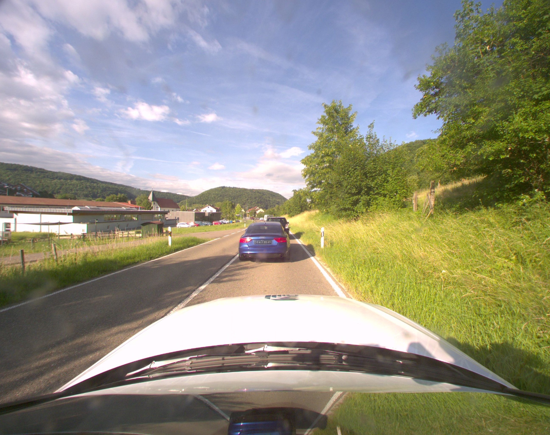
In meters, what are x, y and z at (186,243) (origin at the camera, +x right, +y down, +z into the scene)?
(-5.08, 1.45, 11.27)

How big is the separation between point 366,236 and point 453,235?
360 centimetres

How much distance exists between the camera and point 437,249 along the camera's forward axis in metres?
4.83

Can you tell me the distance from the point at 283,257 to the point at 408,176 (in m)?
13.5

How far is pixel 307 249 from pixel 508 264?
6587mm

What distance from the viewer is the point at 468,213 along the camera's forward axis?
23.7ft

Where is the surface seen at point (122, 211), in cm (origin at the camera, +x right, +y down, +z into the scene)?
(-4041, -113, 5305)

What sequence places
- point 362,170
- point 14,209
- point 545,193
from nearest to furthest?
1. point 545,193
2. point 362,170
3. point 14,209

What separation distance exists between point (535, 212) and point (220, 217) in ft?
190

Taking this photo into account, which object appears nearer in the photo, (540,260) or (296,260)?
(540,260)

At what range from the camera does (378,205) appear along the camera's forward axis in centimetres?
1538

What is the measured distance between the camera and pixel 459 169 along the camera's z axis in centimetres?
775

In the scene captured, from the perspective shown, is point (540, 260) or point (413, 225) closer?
point (540, 260)

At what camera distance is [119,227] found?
5105cm

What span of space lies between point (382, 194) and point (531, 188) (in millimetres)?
11833

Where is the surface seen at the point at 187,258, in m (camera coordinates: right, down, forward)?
(-3.43, 1.57, 7.73)

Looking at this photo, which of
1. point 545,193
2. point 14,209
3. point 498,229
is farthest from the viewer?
point 14,209

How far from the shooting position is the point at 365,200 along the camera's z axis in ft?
54.4

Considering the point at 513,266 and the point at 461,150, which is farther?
the point at 461,150

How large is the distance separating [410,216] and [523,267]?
685 cm

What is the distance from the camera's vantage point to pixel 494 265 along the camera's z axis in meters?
4.09

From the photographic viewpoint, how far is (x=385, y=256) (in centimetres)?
611

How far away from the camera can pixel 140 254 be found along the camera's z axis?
7.93 meters
